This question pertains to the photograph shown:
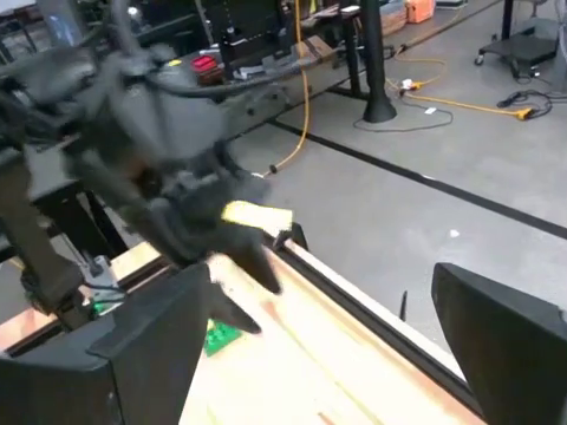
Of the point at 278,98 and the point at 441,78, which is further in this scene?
the point at 278,98

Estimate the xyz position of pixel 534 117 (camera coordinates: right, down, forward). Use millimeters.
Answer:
(1655, -626, 2475)

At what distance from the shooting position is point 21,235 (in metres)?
0.526

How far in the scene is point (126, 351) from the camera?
2.48 inches

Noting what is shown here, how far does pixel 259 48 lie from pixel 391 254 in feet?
4.692

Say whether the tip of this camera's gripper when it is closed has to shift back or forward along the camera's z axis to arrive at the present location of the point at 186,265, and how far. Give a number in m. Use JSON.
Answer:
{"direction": "forward", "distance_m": 0.200}

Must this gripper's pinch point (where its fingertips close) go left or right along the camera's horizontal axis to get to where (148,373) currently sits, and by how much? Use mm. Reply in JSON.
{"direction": "left", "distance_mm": 37}

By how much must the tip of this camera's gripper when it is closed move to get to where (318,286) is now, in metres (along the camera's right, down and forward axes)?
(0.049, 0.110, 0.561)

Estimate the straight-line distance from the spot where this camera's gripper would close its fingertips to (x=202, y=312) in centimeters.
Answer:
3.5

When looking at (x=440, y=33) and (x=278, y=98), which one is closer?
(x=278, y=98)

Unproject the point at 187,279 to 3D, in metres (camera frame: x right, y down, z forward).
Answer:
(-0.024, 0.016, 0.095)

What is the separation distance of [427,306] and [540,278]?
0.478m

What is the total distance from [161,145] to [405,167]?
7.610 ft

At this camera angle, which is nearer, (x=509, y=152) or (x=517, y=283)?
(x=517, y=283)

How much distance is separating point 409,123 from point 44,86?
2820 millimetres

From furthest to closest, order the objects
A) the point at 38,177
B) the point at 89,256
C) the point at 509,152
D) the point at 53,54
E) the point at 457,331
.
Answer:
the point at 509,152, the point at 38,177, the point at 89,256, the point at 53,54, the point at 457,331

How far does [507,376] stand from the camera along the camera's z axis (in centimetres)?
7.5

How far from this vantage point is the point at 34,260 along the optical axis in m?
0.568

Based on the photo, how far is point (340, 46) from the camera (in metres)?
3.839

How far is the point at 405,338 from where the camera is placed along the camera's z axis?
0.539 meters

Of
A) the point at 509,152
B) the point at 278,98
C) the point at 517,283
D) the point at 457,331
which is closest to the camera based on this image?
the point at 457,331

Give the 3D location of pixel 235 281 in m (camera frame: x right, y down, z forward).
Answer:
(-0.091, 0.132, 0.736)

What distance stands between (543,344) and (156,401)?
7.2cm

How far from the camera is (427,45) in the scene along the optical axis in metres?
4.008

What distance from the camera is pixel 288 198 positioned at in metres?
2.413

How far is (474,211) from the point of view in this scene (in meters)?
1.931

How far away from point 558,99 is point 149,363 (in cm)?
324.3
